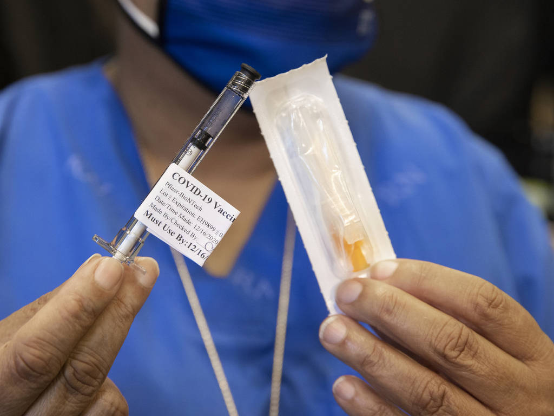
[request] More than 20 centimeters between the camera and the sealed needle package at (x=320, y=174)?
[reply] Yes
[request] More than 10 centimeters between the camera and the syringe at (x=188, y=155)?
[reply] Yes
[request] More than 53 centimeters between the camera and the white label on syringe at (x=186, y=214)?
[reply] No
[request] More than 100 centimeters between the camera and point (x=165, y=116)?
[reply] No
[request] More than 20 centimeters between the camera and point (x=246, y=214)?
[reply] Yes
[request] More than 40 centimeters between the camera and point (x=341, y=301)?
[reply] No
